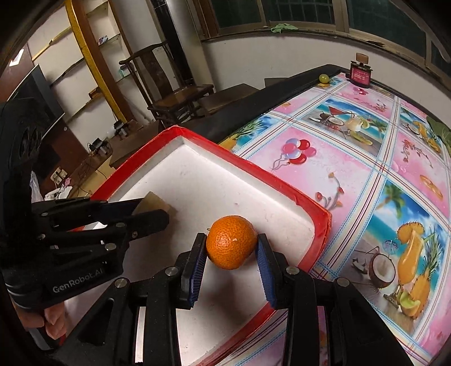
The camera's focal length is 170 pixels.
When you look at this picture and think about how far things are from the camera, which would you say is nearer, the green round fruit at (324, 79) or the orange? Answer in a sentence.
Of the orange and the green round fruit at (324, 79), the one nearer the lens is the orange.
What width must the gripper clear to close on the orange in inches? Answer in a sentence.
Width-wise, the orange comes in at 1.2 in.
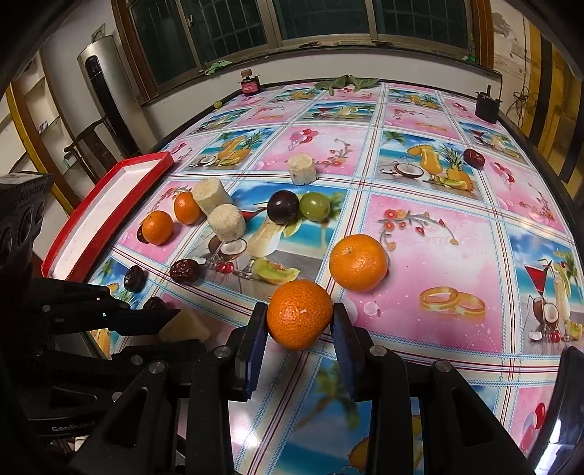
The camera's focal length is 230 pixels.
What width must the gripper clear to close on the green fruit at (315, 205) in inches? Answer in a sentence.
Width-wise, the green fruit at (315, 205) comes in at 1.0 in.
